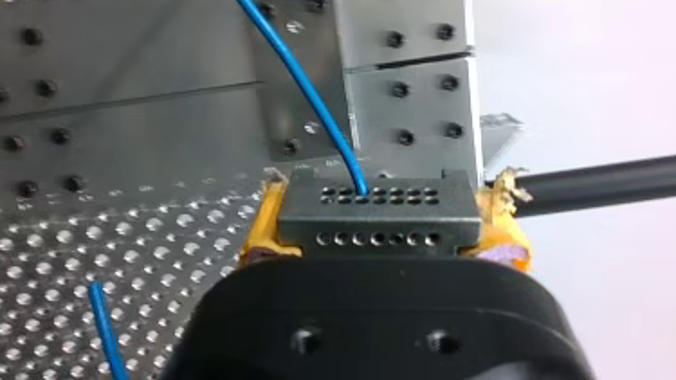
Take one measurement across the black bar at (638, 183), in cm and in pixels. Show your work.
Physical size ~ 2.9 cm
Endpoints: (636, 161), (641, 200)
Size in pixels = sqrt((641 - 636)**2 + (200 - 161)**2) = 39 px
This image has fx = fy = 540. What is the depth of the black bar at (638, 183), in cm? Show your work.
Depth = focal length * physical size / size in pixels = 540 * 2.9 / 39 = 40.2 cm
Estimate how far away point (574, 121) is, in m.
0.387
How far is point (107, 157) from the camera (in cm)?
34.4
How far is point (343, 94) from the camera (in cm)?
33.4
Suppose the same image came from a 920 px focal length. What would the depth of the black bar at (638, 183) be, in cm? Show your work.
Depth = focal length * physical size / size in pixels = 920 * 2.9 / 39 = 68.4 cm
